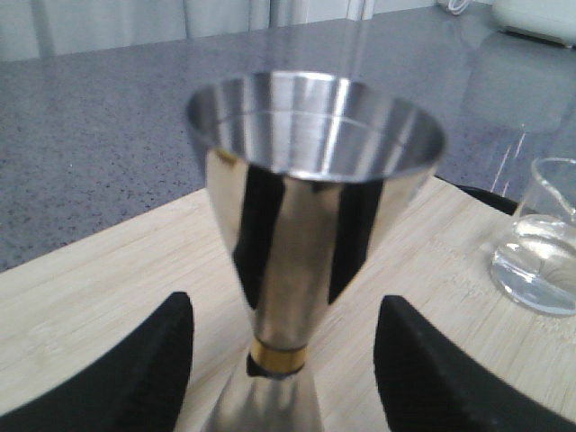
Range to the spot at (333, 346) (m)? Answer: approx. 0.179 m
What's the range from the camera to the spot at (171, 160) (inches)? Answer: approx. 12.6 in
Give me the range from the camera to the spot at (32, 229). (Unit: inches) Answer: approx. 9.5 in
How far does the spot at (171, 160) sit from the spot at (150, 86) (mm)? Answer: approx. 149 mm
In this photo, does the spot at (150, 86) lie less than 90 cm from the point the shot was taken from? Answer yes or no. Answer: yes
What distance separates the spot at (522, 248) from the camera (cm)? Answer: approx. 20.8 cm
